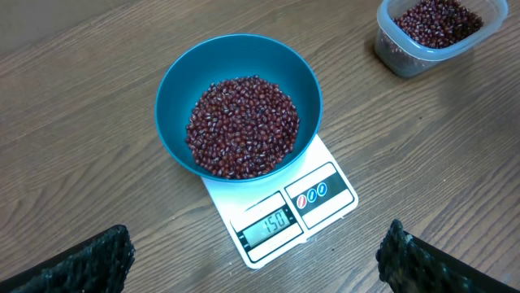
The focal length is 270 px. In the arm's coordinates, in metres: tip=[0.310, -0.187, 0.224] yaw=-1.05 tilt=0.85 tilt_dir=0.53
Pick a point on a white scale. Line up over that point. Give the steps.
White scale: pixel (277, 208)
Going straight down, the gripper lands at: (261, 251)
Error right in the image ≈ 0.018 m
Error up in the image ≈ 0.046 m
Image right, in the arm's axes = (cos(yaw), sin(yaw)) = (cos(-1.05), sin(-1.05)) = (0.498, -0.867)
Image up, in the arm's axes = (-sin(yaw), cos(yaw)) = (0.867, 0.498)
Move = error right × image right + error up × image up = 0.018 × (0.498, -0.867) + 0.046 × (0.867, 0.498) = (0.049, 0.007) m
New position = tip + move = (0.310, -0.187) + (0.049, 0.007) = (0.359, -0.180) m
Length of the move = √(0.049² + 0.007²) = 0.049 m
Already lined up (within 0.02 m)? 0.049 ≥ 0.02, so no
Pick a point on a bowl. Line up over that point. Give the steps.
Bowl: pixel (231, 56)
Going straight down, the gripper lands at: (261, 251)
Error right in the image ≈ -0.036 m
Error up in the image ≈ 0.214 m
Image right, in the arm's axes = (cos(yaw), sin(yaw)) = (cos(-1.05), sin(-1.05)) = (0.498, -0.867)
Image up, in the arm's axes = (-sin(yaw), cos(yaw)) = (0.867, 0.498)
Move = error right × image right + error up × image up = -0.036 × (0.498, -0.867) + 0.214 × (0.867, 0.498) = (0.168, 0.138) m
New position = tip + move = (0.310, -0.187) + (0.168, 0.138) = (0.478, -0.049) m
Length of the move = √(0.168² + 0.138²) = 0.217 m
Already lined up (within 0.02 m)? 0.217 ≥ 0.02, so no
